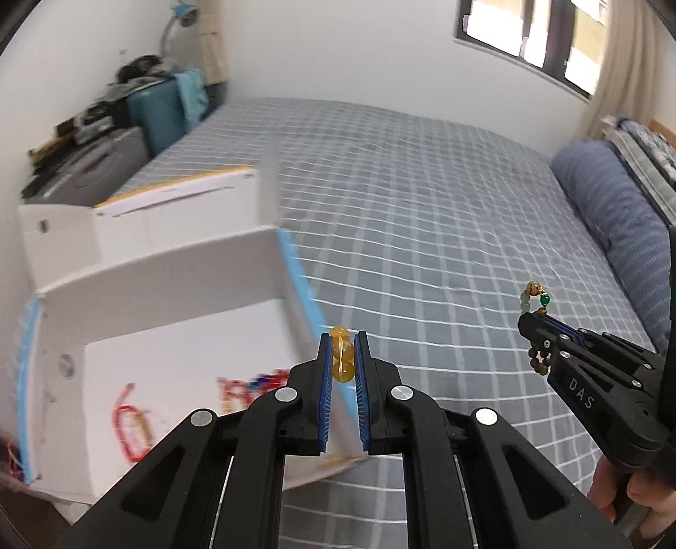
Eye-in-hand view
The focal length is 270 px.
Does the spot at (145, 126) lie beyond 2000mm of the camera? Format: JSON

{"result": false}

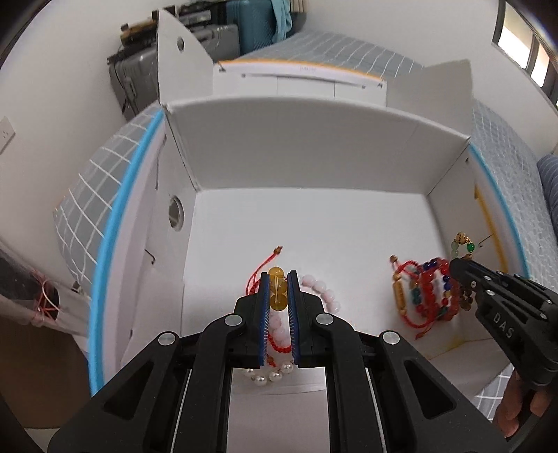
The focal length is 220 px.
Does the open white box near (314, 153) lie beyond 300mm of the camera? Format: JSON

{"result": false}

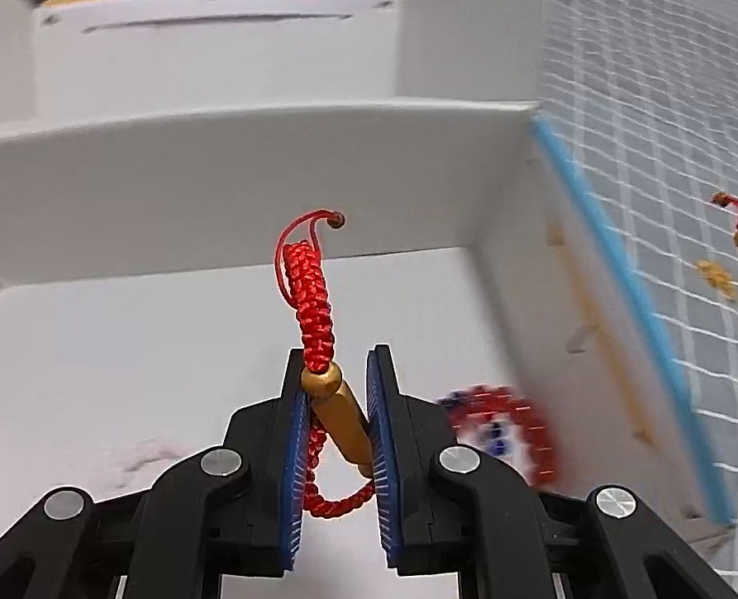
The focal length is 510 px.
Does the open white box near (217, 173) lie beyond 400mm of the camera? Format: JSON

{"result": false}

